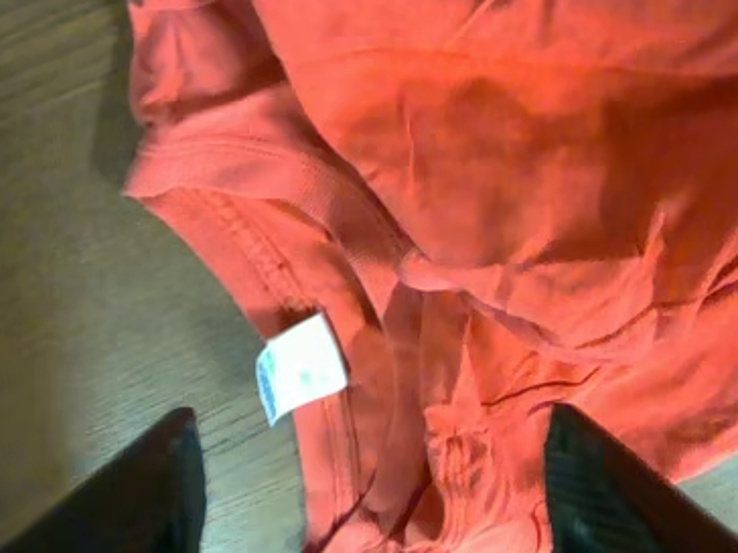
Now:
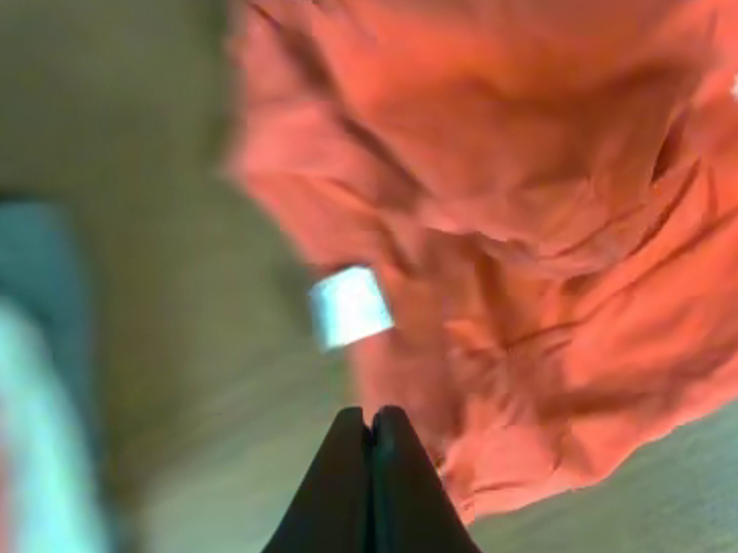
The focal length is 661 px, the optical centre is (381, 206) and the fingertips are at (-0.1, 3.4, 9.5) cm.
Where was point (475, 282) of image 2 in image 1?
[459, 339]
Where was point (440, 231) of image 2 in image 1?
[426, 291]
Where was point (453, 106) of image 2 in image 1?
[459, 126]
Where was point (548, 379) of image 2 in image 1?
[531, 441]
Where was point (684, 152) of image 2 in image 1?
out of view
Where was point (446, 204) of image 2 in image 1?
[444, 269]
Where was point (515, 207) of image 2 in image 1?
[540, 284]
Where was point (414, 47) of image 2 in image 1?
[408, 36]
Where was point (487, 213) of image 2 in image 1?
[500, 287]
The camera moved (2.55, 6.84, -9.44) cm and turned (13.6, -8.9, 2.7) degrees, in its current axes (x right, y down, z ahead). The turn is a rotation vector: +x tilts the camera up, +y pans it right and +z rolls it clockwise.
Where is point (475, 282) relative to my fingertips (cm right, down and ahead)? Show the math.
Same point in image 1: (459, 339)
Lens distortion: small
Without the rotation = (459, 339) rotated by (-13.6, 8.9, -2.7) degrees = (588, 515)
Parallax in y = 515 - 282 = 233 px
Pixels from centre = 515 - 206 = 309 px
Depth = (focal length · move down - pixels from centre · move ahead) / parallax = (661 · 6.84 - 309 · (-9.44)) / 233 = (4521.24 - (-2916.96)) / 233 = 7438.2 / 233 = 31.9 cm
Right of the camera = (x - centre x) · depth / focal length = (475 - 381) · 31.9 / 661 = 4.5 cm
Down from the camera = (y - centre y) · depth / focal length = (282 - 206) · 31.9 / 661 = 3.7 cm
From the fingertips = (right, down, depth) - fingertips = (4.5, 3.7, 31.9) - (-0.1, 3.4, 9.5) = (4.6, 0.3, 22.4) cm
Between the fingers? no
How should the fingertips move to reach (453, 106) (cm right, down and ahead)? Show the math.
Same point in image 1: (459, 126)
Lens distortion: small
Without the rotation = (459, 126) rotated by (-13.6, 8.9, -2.7) degrees = (566, 278)
Parallax in y = 278 - 106 = 172 px
Pixels from centre = 278 - 206 = 72 px
Depth = (focal length · move down - pixels from centre · move ahead) / parallax = (661 · 6.84 - 72 · (-9.44)) / 172 = (4521.24 - (-679.68)) / 172 = 5200.92 / 172 = 30.2 cm
Right of the camera = (x - centre x) · depth / focal length = (453 - 381) · 30.2 / 661 = 3.3 cm
Down from the camera = (y - centre y) · depth / focal length = (106 - 206) · 30.2 / 661 = -4.6 cm
From the fingertips = (right, down, depth) - fingertips = (3.3, -4.6, 30.2) - (-0.1, 3.4, 9.5) = (3.4, -8.0, 20.7) cm
Between the fingers? no
